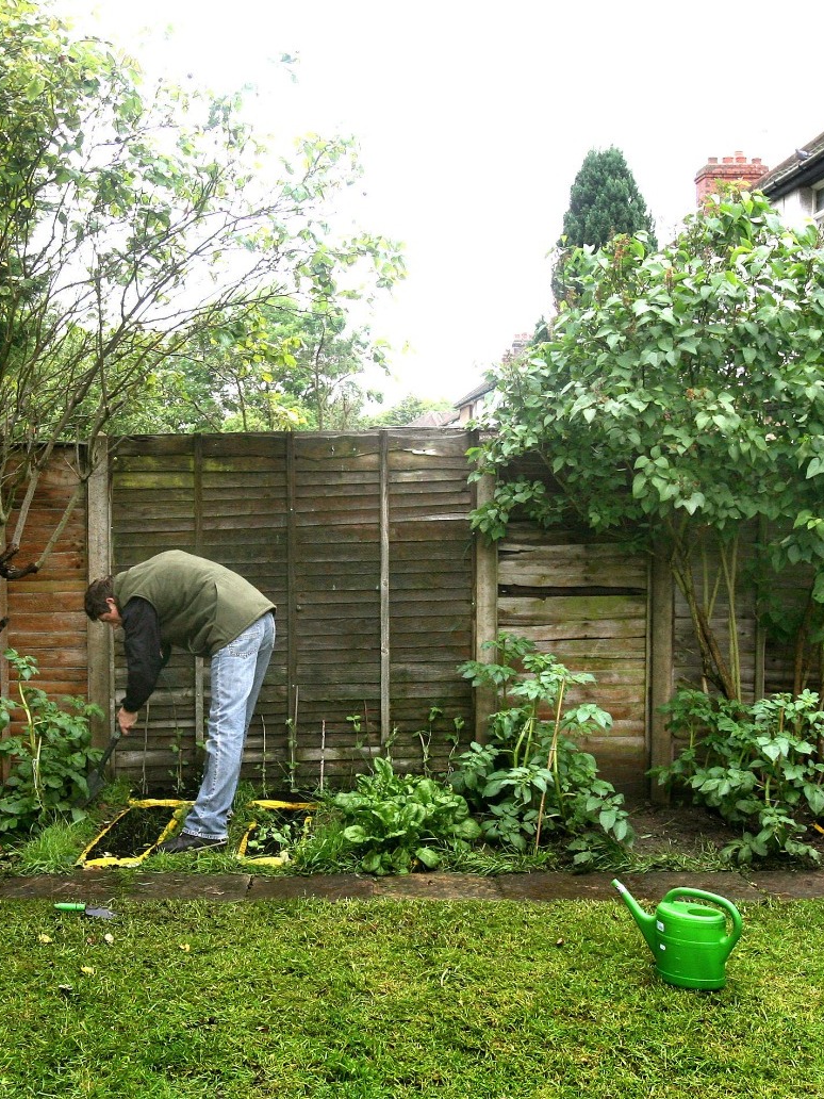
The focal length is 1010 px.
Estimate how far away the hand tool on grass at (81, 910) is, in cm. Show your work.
Edges: (53, 903), (116, 916)
True size ≈ 26.4 cm
Size in the image = sqrt((116 - 53)^2 + (916 - 903)^2) = 64 px
Depth = focal length * true size / size in the image = 1010 * 26.4 / 64 = 416.6 cm
